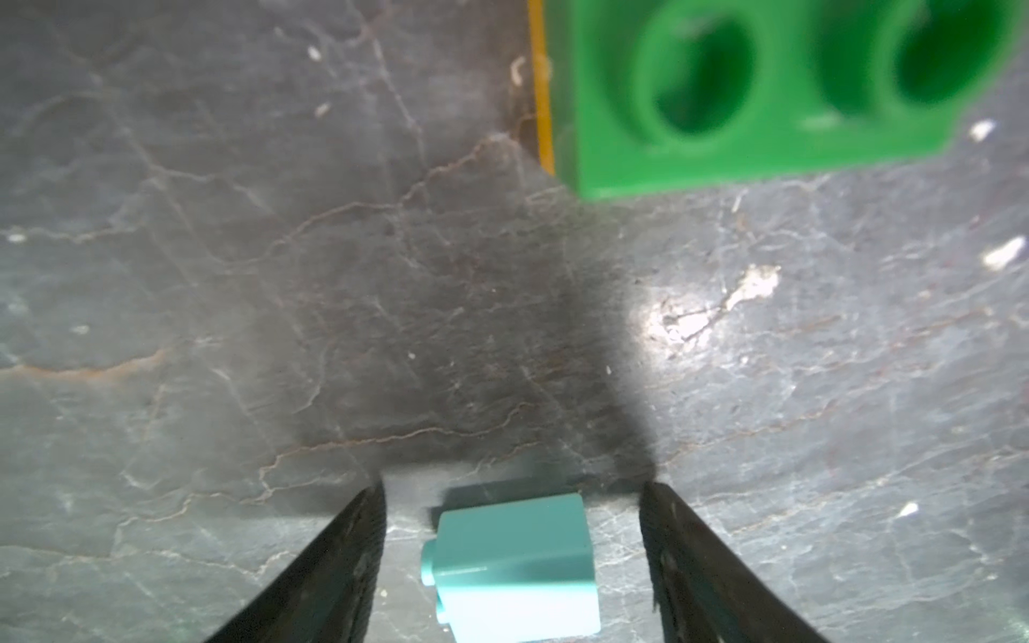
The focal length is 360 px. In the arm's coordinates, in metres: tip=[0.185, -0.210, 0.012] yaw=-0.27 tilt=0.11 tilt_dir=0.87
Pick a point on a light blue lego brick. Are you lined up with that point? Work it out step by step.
Light blue lego brick: at (515, 561)
Spot straight below the gripper: (514, 511)
Offset right in the image ≈ -0.001 m
Offset up in the image ≈ -0.001 m
Image right, in the arm's axes = (cos(yaw), sin(yaw)) = (cos(-0.27), sin(-0.27)) = (0.964, -0.267)
Image up, in the arm's axes = (-sin(yaw), cos(yaw)) = (0.267, 0.964)
Move = offset right × image right + offset up × image up = -0.001 × (0.964, -0.267) + (-0.001) × (0.267, 0.964) = (-0.001, -0.001) m
Goal = tip + move = (0.185, -0.210) + (-0.001, -0.001) = (0.184, -0.211) m
Length of the move = √((-0.001)² + (-0.001)²) = 0.001 m
Lined up (within 0.02 m)? 0.001 < 0.02, so yes
